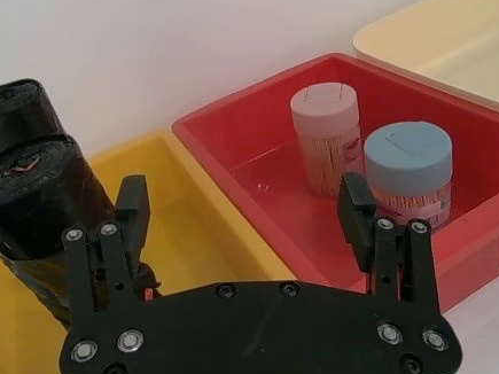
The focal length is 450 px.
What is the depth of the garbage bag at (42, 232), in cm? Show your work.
Real size ≈ 5.0 cm
Opposite edges: (1, 258), (105, 194)
Size in pixels = √((105 - 1)² + (258 - 194)²) = 122 px
Depth = focal length · real size / size in pixels = 450 · 5.0 / 122 = 18.4 cm
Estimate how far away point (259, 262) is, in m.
0.241
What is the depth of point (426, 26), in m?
0.487
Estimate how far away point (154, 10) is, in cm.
42.9
